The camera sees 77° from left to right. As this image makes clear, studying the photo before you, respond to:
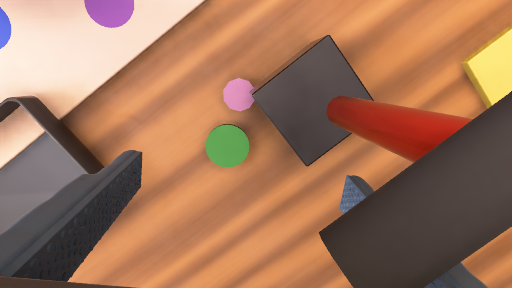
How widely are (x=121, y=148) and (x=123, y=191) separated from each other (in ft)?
0.565

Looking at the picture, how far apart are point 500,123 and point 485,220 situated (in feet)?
0.079

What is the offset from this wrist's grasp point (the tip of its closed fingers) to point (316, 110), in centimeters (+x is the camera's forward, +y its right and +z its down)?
(6.5, 5.8, -5.2)

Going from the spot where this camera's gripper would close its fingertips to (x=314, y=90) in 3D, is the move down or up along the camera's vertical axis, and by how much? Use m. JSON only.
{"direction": "up", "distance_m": 0.068}

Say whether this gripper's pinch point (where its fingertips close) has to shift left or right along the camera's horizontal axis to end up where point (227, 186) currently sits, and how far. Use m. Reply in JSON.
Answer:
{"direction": "left", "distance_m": 0.023}

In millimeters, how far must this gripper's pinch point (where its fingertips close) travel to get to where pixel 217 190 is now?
142

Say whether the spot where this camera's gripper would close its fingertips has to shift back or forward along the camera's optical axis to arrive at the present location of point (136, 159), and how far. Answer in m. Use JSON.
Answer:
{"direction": "back", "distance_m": 0.019}

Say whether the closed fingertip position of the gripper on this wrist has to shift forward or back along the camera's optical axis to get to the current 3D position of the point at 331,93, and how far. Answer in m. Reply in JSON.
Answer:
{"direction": "forward", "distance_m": 0.062}

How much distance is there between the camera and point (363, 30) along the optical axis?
31.9 centimetres

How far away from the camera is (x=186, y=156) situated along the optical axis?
33.3cm

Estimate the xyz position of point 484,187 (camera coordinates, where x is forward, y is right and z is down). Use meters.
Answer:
(0.073, 0.052, 0.010)

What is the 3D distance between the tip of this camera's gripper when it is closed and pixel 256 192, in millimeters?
142

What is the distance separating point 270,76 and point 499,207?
0.235 metres

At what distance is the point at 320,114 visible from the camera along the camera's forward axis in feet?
0.893

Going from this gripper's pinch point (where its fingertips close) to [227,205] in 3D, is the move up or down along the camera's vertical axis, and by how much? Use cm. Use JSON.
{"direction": "down", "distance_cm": 4.2}

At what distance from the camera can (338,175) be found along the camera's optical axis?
0.348 m

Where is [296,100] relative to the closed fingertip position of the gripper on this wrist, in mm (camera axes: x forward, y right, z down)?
(62, 41, -60)

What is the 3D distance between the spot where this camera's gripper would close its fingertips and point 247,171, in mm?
134

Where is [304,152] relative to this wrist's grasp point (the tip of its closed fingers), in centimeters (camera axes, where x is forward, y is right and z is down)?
(7.1, 4.9, -1.6)

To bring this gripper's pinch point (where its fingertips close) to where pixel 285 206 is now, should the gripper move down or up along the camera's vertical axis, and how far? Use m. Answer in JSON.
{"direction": "down", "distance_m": 0.044}
